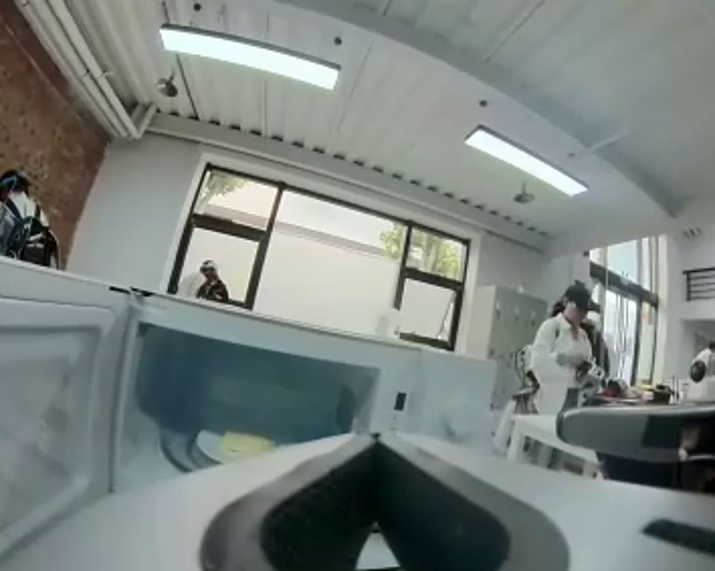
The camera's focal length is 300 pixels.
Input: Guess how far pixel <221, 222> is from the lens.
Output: approximately 308.5 cm
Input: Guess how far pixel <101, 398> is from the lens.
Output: approximately 22.9 cm
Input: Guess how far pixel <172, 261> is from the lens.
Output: approximately 276.0 cm
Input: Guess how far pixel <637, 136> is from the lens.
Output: approximately 170.1 cm
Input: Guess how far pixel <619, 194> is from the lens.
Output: approximately 247.5 cm
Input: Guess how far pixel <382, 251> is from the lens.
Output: approximately 359.4 cm
